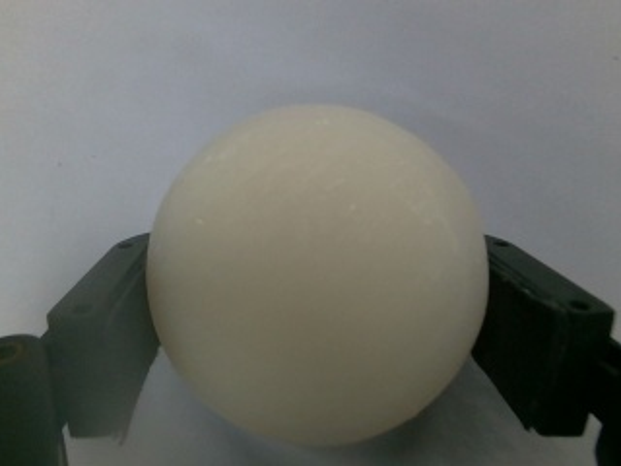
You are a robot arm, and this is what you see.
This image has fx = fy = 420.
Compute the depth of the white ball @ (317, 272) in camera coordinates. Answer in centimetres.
6.7
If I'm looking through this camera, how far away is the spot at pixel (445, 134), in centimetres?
11.7
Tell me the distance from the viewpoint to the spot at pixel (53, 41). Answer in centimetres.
12.6
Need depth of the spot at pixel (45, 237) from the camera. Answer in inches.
4.6
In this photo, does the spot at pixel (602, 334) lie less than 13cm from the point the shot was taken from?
Yes
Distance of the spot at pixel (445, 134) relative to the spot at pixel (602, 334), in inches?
2.5
